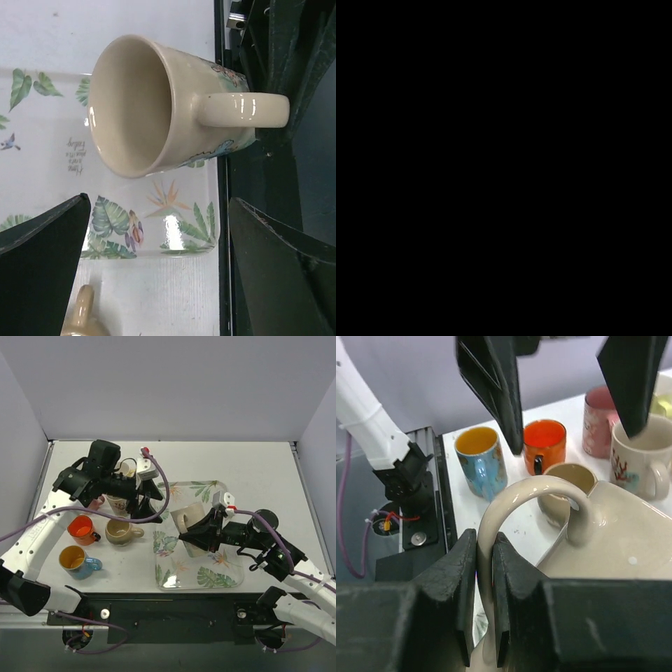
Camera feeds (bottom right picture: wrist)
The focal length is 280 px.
[request] What distance is pixel <542, 406> from the camera at? Report lengths in meters. A rough figure will do. Format: JSON
[reply] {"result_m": 0.74}
[request] distance from camera to the blue mug at pixel <477, 455>? Report lengths in meters. A rough figure will do. Format: JSON
[reply] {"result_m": 0.48}
[request] In this picture, how far from the camera is pixel <487, 348>? Report lengths in meters. A rough figure will do. Format: JSON
[reply] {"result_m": 0.15}
[request] Depth check: is pixel <376, 447> in front of pixel <389, 553> from the camera's point of view? Format: JSON
[reply] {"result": true}
[request] What's the z-distance of pixel <624, 471> from the camera? Report lengths in meters. A rough figure will do. Format: JSON
[reply] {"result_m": 0.43}
[request] the depth at pixel <338, 378>? Report lengths in meters. A rough figure will do. Format: JSON
[reply] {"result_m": 0.33}
[request] Estimate depth: pixel <513, 357>. Report lengths in meters. A rough figure will do. Format: JSON
[reply] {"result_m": 0.15}
[request] In the actual world, the blue mug at pixel <477, 455> is how far from pixel <624, 471>? Report lengths in meters. A rough figure will do. Format: JSON
[reply] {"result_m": 0.24}
